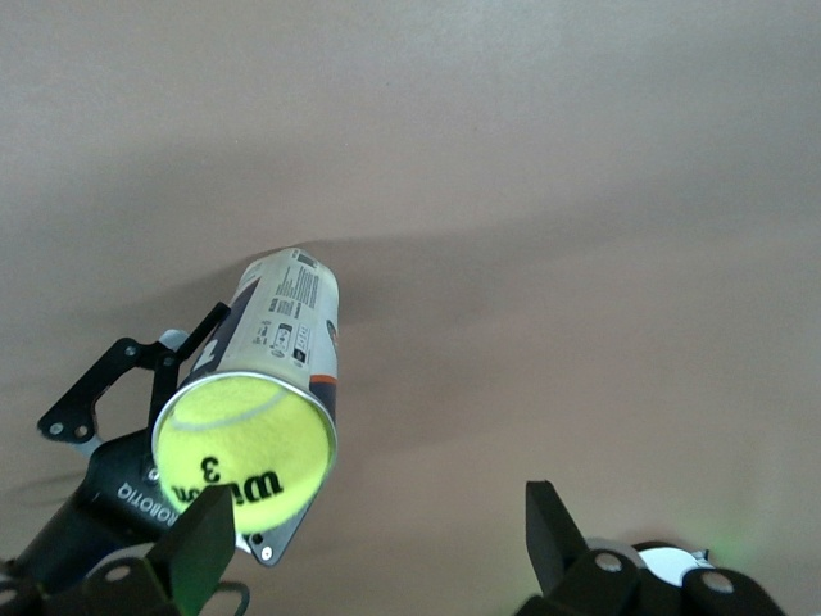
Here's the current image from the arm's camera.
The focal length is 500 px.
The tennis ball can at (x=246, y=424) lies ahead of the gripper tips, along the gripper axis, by 3.8 centimeters.
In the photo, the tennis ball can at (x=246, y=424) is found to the left of the gripper.
